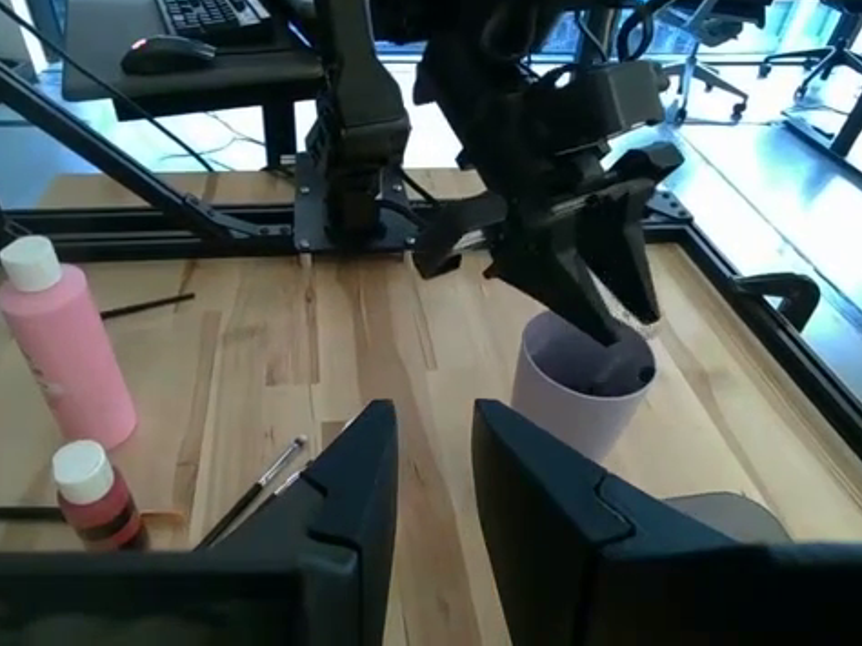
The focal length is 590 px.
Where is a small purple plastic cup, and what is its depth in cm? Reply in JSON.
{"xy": [579, 406], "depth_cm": 31.0}
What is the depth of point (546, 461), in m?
0.077
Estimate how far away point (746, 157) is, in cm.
277.2
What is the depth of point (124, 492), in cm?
32.5
